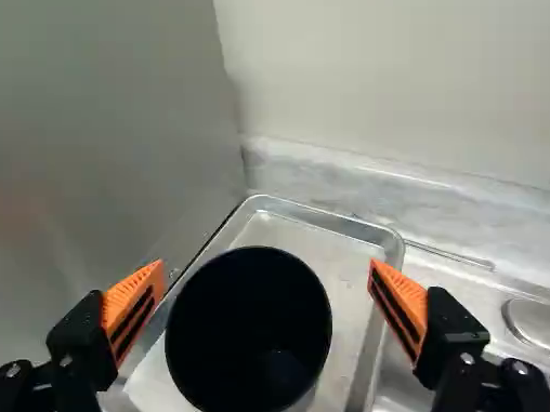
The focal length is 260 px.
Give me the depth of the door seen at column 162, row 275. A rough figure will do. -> Not visible.
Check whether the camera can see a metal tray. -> Yes.
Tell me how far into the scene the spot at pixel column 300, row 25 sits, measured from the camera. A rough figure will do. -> 12 inches.
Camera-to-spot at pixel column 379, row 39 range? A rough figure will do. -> 11 inches.
